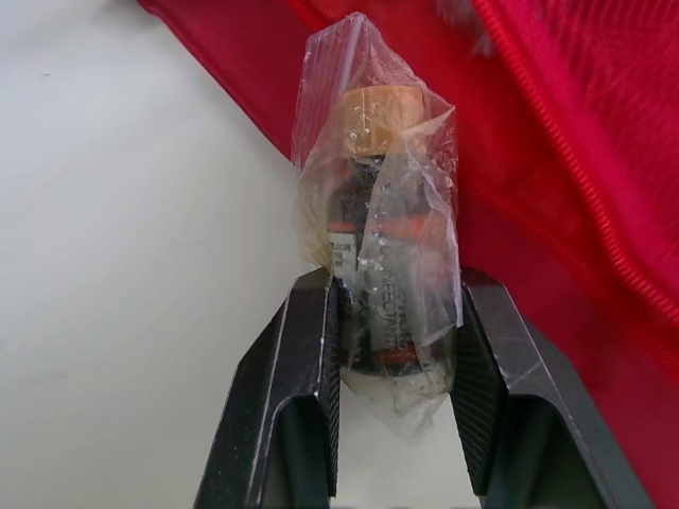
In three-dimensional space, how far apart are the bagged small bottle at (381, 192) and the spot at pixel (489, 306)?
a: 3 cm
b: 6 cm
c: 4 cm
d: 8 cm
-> a
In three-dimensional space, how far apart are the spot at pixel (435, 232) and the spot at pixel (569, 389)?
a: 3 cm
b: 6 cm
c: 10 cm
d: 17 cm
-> a
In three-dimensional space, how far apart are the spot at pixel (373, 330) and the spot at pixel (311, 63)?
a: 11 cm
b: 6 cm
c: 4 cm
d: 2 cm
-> b
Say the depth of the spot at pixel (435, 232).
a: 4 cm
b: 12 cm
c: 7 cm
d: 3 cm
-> c
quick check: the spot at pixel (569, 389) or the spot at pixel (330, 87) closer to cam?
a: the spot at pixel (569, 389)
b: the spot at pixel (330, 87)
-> a
